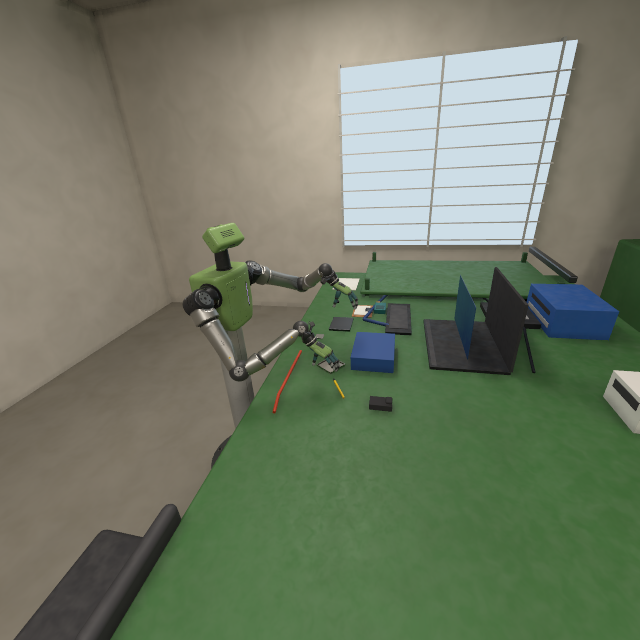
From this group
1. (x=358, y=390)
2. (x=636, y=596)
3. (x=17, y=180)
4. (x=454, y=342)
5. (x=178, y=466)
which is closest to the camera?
(x=636, y=596)

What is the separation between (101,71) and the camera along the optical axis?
3607 mm

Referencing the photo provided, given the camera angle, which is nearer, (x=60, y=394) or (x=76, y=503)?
(x=76, y=503)

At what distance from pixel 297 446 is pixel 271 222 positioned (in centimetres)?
326.7

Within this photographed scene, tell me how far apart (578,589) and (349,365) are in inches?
45.45

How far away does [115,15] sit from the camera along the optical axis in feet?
11.294

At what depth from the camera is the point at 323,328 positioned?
7.184 feet

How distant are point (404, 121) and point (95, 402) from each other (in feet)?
12.647

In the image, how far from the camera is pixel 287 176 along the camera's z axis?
12.394 ft

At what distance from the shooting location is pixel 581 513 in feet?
3.298

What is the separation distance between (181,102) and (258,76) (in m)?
0.945

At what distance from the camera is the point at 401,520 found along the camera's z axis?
1.017 meters

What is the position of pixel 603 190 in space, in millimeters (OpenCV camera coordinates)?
(2736, -1250, 3205)

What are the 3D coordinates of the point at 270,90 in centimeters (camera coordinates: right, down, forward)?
(-51.3, -237.6, 343.9)

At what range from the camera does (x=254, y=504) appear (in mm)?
1091

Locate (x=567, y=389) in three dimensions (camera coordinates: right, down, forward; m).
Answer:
(1.128, 0.317, 1.514)

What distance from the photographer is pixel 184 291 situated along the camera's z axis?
4.782 meters

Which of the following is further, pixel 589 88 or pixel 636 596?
pixel 589 88

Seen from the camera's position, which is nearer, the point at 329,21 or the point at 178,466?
the point at 178,466

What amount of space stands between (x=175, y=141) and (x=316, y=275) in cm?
323.3

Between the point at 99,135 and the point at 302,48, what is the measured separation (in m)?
2.352

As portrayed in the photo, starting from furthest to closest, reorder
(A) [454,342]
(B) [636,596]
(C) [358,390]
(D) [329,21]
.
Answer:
(D) [329,21]
(A) [454,342]
(C) [358,390]
(B) [636,596]

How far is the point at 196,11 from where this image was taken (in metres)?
3.277
